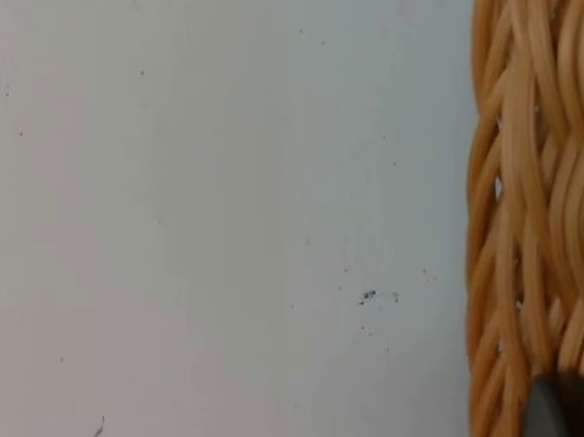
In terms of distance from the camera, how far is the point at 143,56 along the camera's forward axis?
23.1 centimetres

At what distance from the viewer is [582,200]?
114 mm

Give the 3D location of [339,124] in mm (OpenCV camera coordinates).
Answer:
(16, -31, 270)

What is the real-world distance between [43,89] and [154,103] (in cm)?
3.1

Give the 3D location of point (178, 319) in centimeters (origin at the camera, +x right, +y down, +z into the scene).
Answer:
(-3.4, 3.0, 24.5)

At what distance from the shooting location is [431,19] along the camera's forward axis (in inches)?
11.28

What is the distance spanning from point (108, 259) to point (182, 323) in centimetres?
3.1

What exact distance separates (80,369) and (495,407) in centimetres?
12.8

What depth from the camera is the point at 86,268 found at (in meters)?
0.229

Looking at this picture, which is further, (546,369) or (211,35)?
(211,35)

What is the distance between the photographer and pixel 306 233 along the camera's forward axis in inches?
10.51

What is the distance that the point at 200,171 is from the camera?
244mm

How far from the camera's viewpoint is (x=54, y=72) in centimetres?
21.9

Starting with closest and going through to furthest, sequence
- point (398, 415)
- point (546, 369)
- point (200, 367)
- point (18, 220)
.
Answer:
point (546, 369)
point (18, 220)
point (200, 367)
point (398, 415)

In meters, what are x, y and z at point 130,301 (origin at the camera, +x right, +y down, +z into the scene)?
(-0.046, 0.024, 0.237)

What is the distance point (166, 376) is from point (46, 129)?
8.0 centimetres

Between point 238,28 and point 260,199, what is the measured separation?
53 millimetres

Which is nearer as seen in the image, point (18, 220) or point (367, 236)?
point (18, 220)

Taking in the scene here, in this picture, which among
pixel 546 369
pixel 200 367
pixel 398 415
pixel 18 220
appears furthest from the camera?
pixel 398 415

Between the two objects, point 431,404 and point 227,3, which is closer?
point 227,3

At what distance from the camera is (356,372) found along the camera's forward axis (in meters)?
0.284

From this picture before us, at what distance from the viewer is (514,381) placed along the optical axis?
0.135 metres
